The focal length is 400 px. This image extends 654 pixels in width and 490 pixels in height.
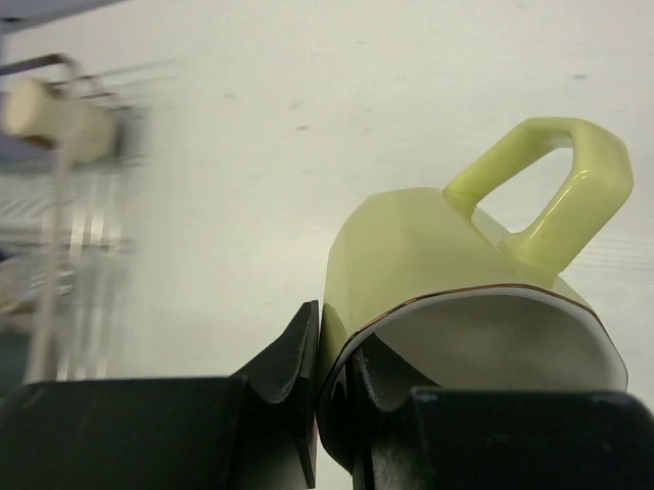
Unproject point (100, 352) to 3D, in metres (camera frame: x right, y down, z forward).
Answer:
(-0.286, 0.124, 0.486)

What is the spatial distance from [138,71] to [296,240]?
326mm

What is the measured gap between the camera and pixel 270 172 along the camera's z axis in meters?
0.42

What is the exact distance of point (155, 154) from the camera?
482 mm

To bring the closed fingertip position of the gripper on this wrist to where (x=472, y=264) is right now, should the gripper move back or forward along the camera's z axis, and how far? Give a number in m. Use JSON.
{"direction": "back", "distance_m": 0.035}

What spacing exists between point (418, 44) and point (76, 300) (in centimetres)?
50.3

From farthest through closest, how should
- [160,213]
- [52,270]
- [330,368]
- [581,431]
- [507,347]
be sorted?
[160,213]
[52,270]
[507,347]
[330,368]
[581,431]

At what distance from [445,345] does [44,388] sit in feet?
0.47

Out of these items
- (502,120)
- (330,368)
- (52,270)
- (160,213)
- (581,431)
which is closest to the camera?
(581,431)

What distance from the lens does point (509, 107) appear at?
1.095 ft

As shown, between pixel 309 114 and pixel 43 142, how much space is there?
0.29 metres

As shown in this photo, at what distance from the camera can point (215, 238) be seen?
1.432ft

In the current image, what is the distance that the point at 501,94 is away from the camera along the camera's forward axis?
33.7cm

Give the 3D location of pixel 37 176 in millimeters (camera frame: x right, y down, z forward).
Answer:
(-424, -107, 566)

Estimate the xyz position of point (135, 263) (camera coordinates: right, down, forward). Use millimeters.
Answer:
(-239, 15, 478)

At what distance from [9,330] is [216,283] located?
269 mm

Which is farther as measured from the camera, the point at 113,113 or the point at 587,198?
the point at 113,113

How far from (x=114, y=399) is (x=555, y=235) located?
116 mm

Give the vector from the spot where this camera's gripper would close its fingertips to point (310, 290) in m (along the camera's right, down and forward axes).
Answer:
(-0.023, 0.020, 0.237)

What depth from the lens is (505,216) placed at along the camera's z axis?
0.33 m

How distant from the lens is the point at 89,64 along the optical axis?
546 mm

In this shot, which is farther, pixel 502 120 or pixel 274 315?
pixel 274 315

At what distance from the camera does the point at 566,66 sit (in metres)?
0.32

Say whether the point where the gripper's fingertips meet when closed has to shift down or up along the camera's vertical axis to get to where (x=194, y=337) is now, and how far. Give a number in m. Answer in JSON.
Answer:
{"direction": "down", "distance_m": 0.075}

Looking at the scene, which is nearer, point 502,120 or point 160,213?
point 502,120

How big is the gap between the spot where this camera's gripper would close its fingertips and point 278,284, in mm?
258

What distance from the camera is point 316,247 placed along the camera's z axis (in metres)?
0.39
